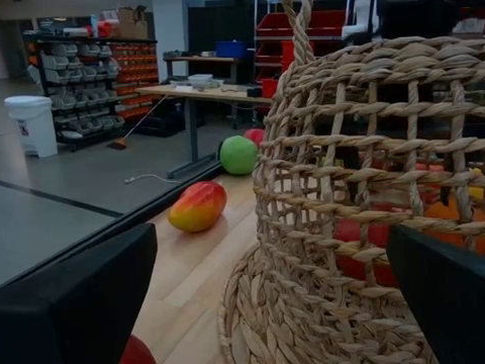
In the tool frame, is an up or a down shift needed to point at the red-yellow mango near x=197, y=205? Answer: Down.
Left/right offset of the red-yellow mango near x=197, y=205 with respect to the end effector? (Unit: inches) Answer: Left by 3.2 inches.
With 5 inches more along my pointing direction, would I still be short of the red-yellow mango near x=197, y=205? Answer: Yes.
